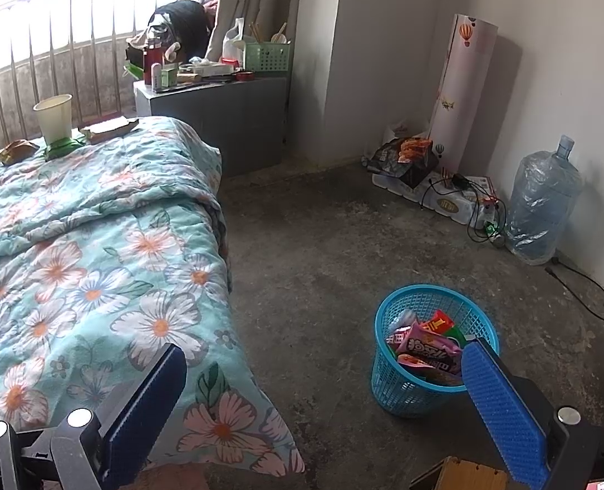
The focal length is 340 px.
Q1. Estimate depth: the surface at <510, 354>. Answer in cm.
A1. about 79.7 cm

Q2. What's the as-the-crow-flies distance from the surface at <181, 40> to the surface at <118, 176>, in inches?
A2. about 52.4 in

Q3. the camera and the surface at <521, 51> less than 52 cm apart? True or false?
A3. false

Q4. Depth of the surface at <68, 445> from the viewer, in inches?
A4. about 2.0 in

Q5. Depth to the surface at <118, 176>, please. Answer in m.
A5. about 0.397 m

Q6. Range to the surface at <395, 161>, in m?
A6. about 1.258 m

